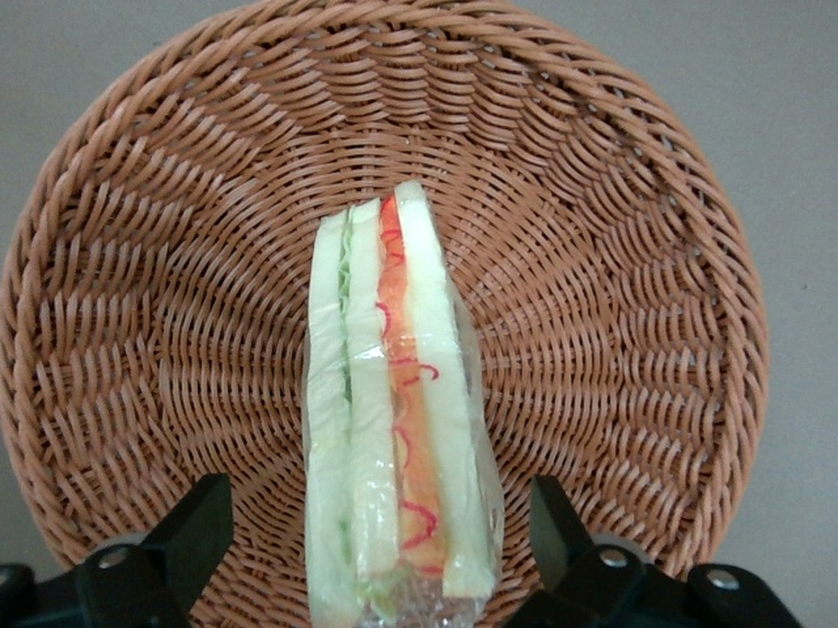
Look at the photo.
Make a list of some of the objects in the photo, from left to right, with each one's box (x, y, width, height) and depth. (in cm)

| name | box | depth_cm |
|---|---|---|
| brown wicker basket | [0, 0, 767, 627] | 23.3 |
| wrapped sandwich | [304, 182, 199, 446] | 12.9 |

